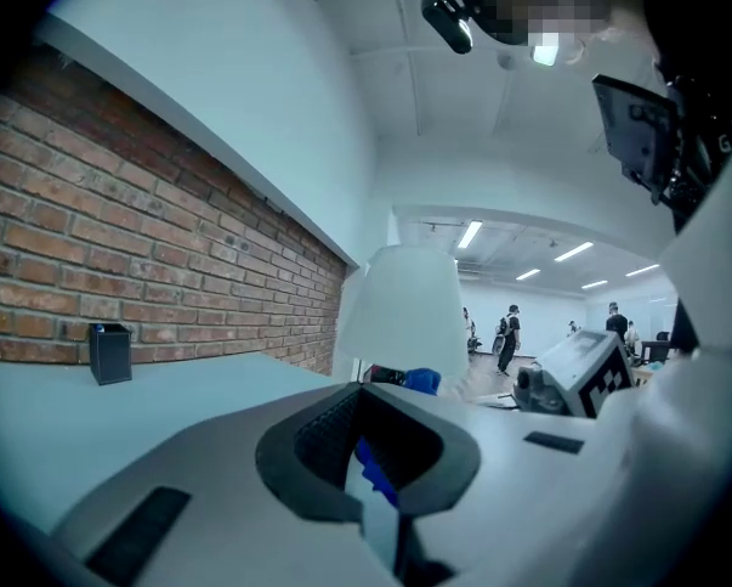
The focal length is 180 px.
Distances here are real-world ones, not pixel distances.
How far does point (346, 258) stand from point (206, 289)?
1.075 metres

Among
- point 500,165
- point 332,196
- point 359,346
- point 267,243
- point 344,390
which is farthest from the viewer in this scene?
point 500,165

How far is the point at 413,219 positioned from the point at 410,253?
383.9 centimetres

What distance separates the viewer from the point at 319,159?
0.847m

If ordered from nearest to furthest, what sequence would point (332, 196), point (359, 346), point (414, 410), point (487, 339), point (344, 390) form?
point (414, 410) → point (344, 390) → point (359, 346) → point (332, 196) → point (487, 339)

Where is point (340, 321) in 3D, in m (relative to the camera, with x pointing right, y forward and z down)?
(-0.234, 1.662, 0.258)

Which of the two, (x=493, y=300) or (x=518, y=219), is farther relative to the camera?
(x=493, y=300)

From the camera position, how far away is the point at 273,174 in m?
0.577

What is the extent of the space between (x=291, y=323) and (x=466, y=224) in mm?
3972

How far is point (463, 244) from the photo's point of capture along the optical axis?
4.081 meters

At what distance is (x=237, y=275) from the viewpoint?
640 mm

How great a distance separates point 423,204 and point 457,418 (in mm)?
2009

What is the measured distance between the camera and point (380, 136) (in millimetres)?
1918

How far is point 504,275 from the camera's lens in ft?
16.670

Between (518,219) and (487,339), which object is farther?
(487,339)

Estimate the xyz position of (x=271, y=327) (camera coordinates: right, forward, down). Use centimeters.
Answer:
(-47.9, 85.9, 17.5)

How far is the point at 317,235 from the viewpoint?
1.054 meters

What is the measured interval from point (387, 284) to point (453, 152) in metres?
2.403

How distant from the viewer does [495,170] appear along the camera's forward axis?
158.2 centimetres

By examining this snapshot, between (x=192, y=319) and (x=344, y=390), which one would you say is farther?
(x=192, y=319)

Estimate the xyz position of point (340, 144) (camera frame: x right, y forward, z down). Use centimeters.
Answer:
(-16.7, 102.9, -101.5)

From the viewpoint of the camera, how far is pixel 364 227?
1.712 m

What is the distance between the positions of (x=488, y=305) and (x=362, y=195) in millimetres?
5370
